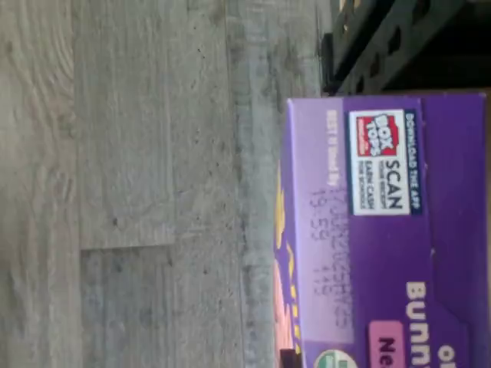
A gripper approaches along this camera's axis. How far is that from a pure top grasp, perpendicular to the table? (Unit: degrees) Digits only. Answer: 5
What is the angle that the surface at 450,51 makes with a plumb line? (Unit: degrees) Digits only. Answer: 58
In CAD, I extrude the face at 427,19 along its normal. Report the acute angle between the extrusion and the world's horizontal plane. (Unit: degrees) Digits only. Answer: 1
